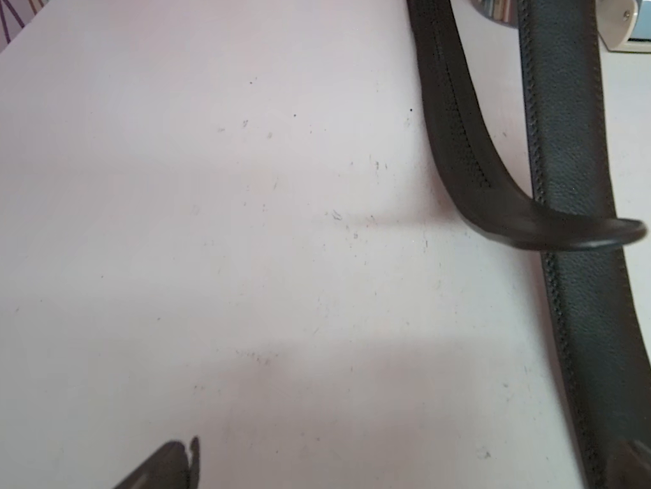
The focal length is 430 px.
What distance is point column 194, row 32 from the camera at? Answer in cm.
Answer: 32.0cm.
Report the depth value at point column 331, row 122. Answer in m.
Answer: 0.255m.
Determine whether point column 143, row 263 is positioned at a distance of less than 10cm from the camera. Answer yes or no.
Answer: No.
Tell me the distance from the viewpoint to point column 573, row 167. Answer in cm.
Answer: 16.0cm.
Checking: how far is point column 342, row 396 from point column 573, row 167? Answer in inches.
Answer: 5.0in.
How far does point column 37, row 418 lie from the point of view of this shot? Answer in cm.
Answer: 17.5cm.
